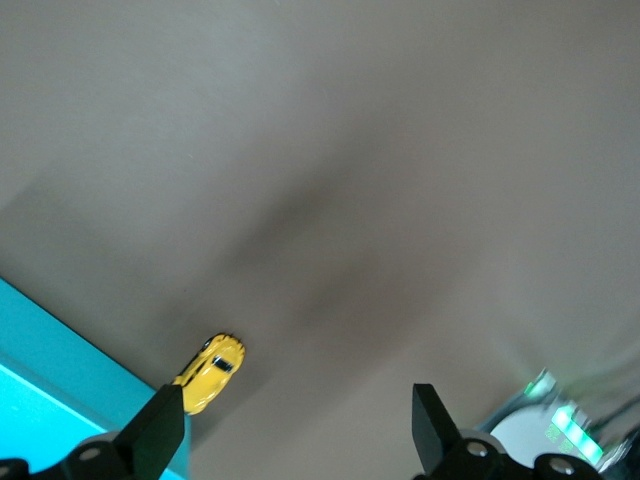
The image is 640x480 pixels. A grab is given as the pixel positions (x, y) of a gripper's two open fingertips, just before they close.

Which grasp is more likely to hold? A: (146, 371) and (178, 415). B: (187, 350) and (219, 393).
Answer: B

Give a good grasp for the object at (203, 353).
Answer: [[178, 346], [232, 391]]

